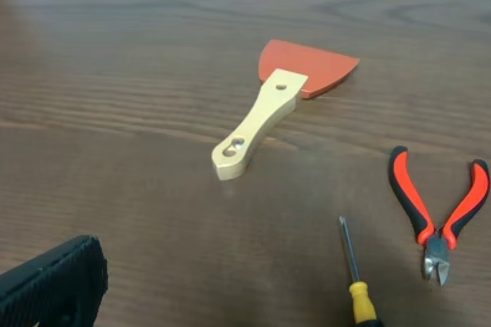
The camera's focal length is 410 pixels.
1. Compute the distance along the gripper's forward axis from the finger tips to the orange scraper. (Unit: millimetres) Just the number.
297
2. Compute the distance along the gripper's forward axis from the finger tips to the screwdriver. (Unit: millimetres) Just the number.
71
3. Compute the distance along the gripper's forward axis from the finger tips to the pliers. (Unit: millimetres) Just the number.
123
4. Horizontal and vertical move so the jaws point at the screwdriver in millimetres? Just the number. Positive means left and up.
[-36, -117]
